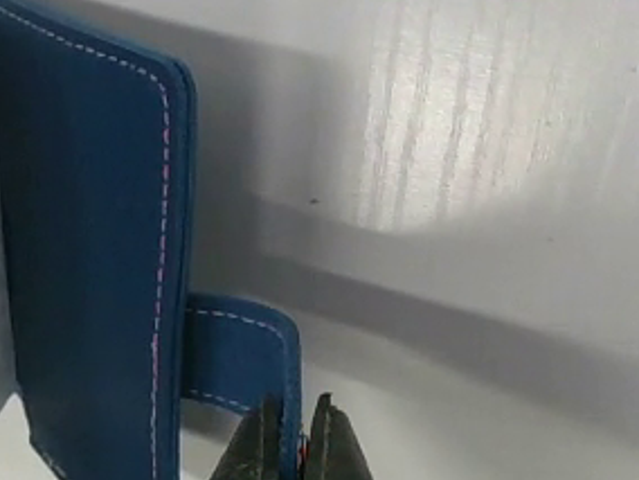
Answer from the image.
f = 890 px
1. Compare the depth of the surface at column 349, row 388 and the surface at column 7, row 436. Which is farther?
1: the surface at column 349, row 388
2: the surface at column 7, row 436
2
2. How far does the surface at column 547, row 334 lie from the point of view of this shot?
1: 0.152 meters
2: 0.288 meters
1
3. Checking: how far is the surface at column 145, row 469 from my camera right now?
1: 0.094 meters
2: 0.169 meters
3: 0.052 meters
2
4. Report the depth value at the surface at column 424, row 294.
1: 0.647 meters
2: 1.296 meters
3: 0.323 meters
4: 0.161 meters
4
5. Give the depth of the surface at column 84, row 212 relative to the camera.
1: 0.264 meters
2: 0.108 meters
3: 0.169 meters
3
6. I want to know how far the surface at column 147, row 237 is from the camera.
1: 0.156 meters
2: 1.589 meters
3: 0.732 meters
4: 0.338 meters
1
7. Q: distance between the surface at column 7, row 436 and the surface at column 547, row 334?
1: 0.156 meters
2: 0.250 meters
1
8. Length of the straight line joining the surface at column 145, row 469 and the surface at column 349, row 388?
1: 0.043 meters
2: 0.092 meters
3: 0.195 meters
1
